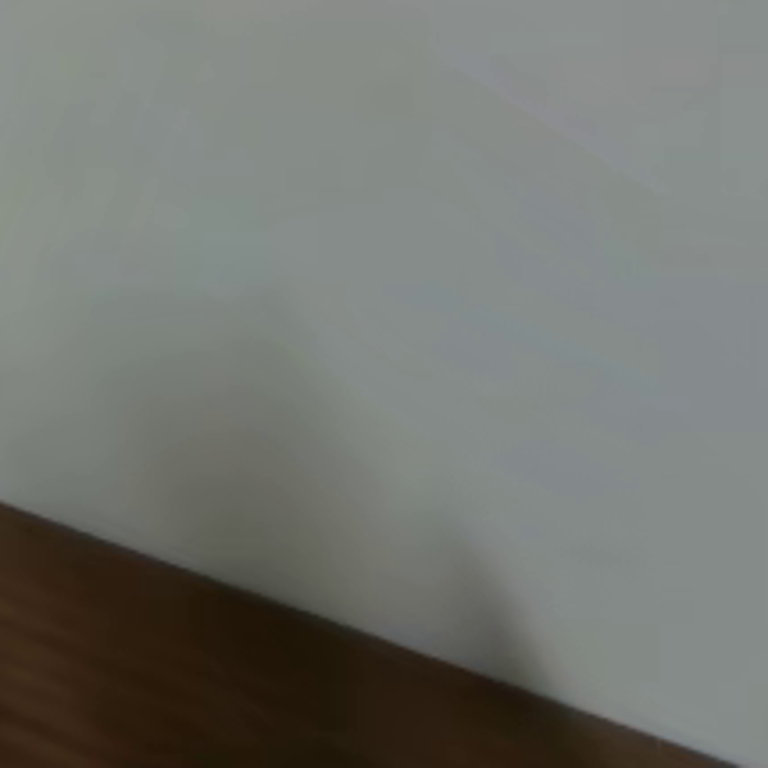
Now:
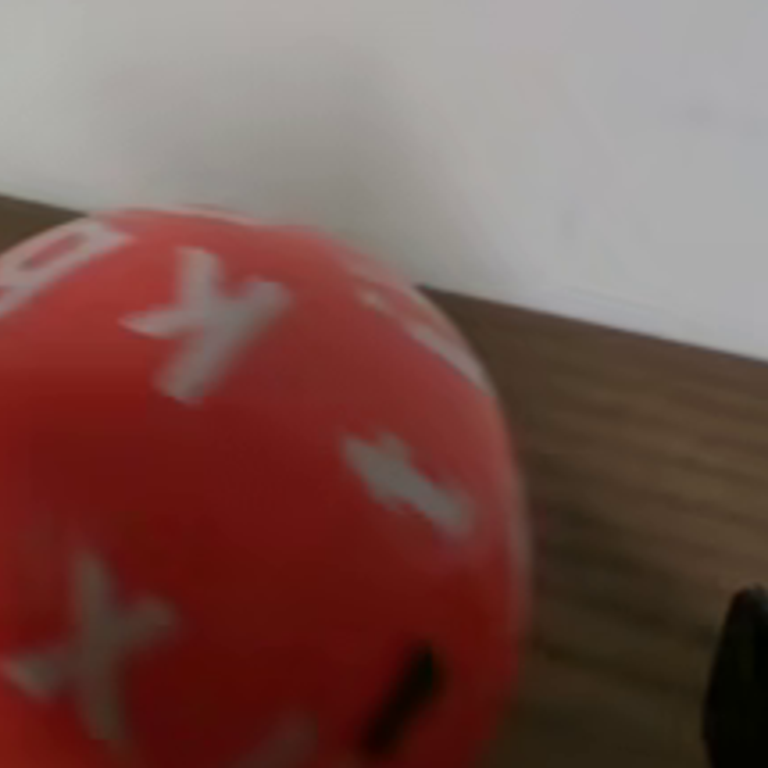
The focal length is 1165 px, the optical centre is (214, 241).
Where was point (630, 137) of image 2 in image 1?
[555, 560]
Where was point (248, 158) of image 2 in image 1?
[270, 530]
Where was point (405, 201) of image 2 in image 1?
[386, 578]
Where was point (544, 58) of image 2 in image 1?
[497, 499]
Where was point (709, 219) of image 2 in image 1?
[609, 624]
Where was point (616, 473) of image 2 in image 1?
out of view
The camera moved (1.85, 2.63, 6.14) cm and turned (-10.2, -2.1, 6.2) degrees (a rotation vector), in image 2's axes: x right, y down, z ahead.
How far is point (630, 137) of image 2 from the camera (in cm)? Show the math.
Same point in image 1: (555, 560)
Lens distortion: small
Corrected for the turn = (555, 560) rotated by (10.2, 2.1, -6.2) degrees = (612, 308)
Parallax in y = 308 − 137 = 171 px
Pixels from centre = 308 − 241 = 67 px
Depth = (focal length × move down − pixels from centre × move ahead) ÷ parallax = (1165 × 2.63 − 67 × 6.14) ÷ 171 = (3063.95 − 411.38) ÷ 171 = 2652.57 ÷ 171 = 15.5 cm
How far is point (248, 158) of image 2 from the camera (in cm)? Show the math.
Same point in image 1: (270, 530)
Lens distortion: small
Corrected for the turn = (270, 530) rotated by (10.2, 2.1, -6.2) degrees = (330, 308)
Parallax in y = 308 − 158 = 150 px
Pixels from centre = 308 − 241 = 67 px
Depth = (focal length × move down − pixels from centre × move ahead) ÷ parallax = (1165 × 2.63 − 67 × 6.14) ÷ 150 = (3063.95 − 411.38) ÷ 150 = 2652.57 ÷ 150 = 17.7 cm
